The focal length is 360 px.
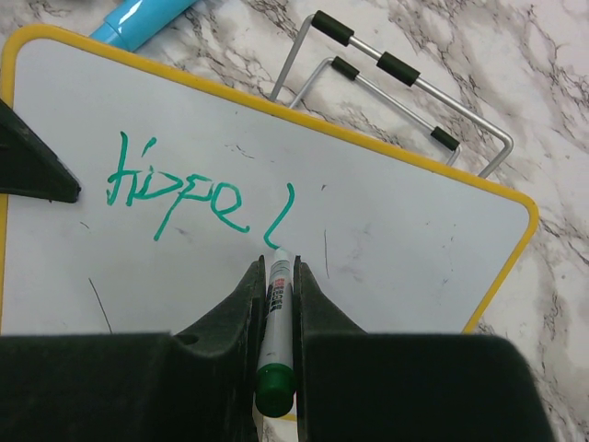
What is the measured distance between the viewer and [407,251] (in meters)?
0.21

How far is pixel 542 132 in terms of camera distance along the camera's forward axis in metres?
0.36

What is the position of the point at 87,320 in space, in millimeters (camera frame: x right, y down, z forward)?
(-124, 58, 213)

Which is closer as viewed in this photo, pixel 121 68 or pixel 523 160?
pixel 121 68

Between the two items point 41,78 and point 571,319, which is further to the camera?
point 571,319

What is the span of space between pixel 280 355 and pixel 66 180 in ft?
0.50

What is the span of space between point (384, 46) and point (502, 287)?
0.25m

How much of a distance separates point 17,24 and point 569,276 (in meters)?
0.55

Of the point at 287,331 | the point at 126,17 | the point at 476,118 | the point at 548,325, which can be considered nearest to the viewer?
the point at 287,331

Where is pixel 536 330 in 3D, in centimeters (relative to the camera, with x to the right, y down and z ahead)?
(21.4, 9.6, 32.0)

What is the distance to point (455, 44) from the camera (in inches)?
14.31

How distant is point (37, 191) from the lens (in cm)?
17.8

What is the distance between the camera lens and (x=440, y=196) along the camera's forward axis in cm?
20.1

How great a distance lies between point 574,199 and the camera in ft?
1.14

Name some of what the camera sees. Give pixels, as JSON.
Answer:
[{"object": "silver wire stand", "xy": [407, 80]}]

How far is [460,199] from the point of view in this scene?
203 mm

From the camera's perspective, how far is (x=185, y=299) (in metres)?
0.21

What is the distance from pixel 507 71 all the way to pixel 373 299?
0.30 meters
